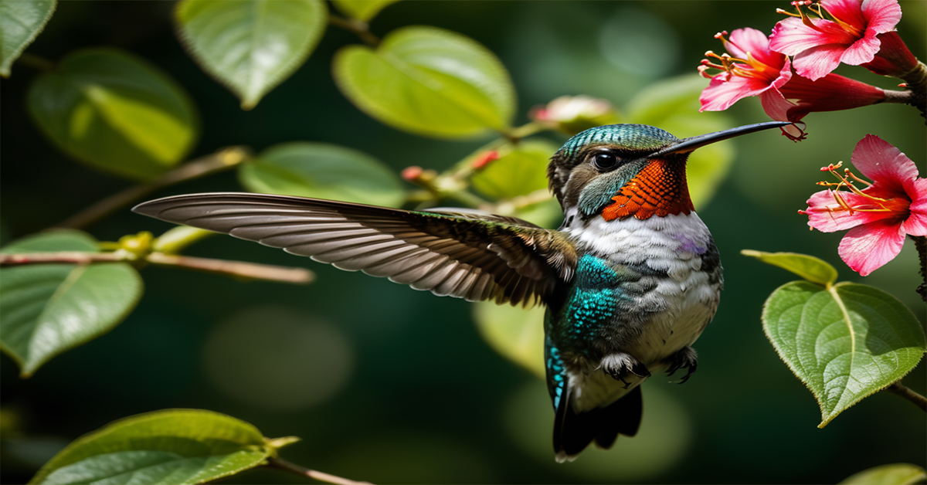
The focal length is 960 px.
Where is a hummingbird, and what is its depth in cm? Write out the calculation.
Position in the image: (573, 270)
Endpoints: (133, 209), (717, 293)
Apparent size = sqrt((717 - 133)^2 + (293 - 209)^2) = 590 px
Real size: about 7.9 cm
Distance from the camera = focal length * real size / apparent size = 960 * 7.9 / 590 = 12.9 cm
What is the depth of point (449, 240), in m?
0.131
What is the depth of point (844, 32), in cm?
10.7
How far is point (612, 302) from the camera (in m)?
0.127
